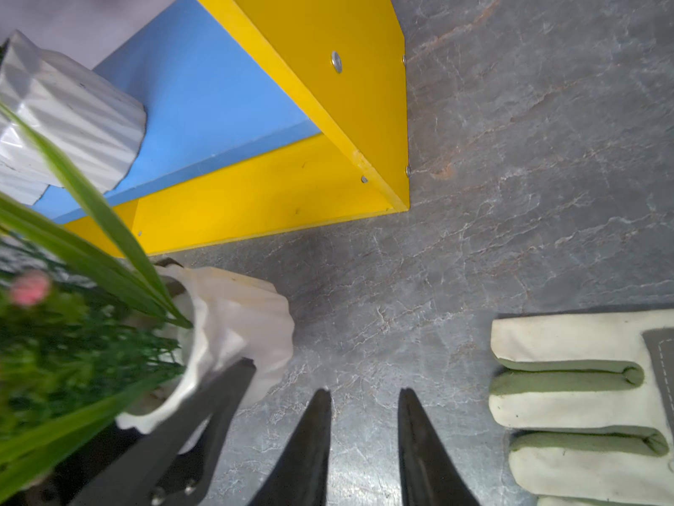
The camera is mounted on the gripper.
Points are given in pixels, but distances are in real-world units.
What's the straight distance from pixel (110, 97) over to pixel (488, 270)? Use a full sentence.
The distance from pixel (110, 97) to pixel (488, 270) is 33.5 cm.
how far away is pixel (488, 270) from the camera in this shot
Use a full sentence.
The range from the camera to pixel (488, 270) is 22.1 cm.
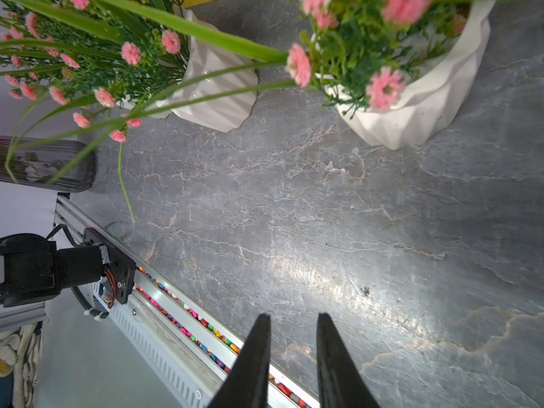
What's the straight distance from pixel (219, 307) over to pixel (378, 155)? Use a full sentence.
The distance from pixel (219, 307) to pixel (378, 155) is 24.1 cm.
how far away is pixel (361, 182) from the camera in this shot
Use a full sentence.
The range from the camera to pixel (361, 182) is 19.2 cm.
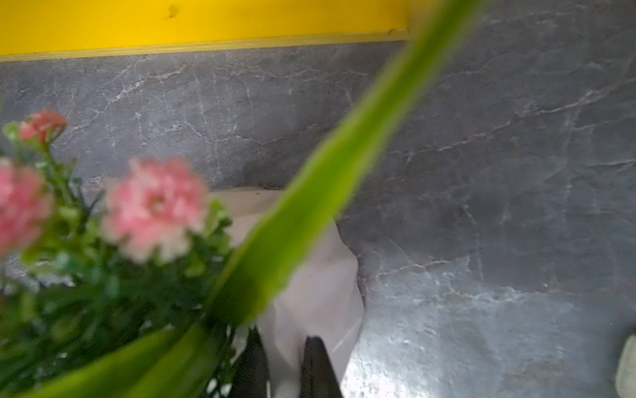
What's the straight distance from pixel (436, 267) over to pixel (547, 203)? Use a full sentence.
The distance from pixel (436, 267) to pixel (547, 203) is 4.5 cm.
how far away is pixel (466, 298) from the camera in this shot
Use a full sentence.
The range from the camera to pixel (466, 298) is 15.3 cm.
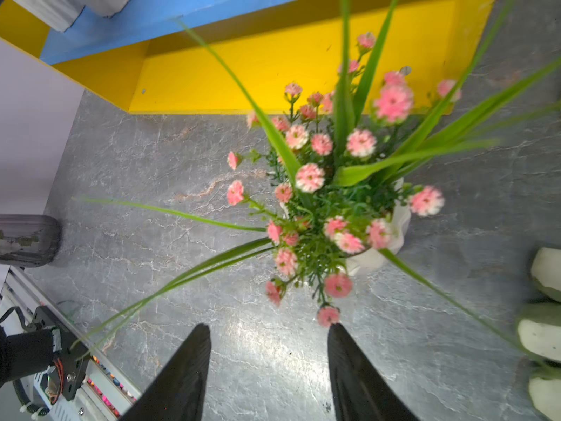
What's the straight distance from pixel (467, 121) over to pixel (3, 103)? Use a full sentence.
The distance from pixel (467, 121) to pixel (3, 103) is 77.8 cm.
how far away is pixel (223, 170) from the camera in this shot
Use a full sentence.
The range from the camera to pixel (223, 170) is 31.7 cm.
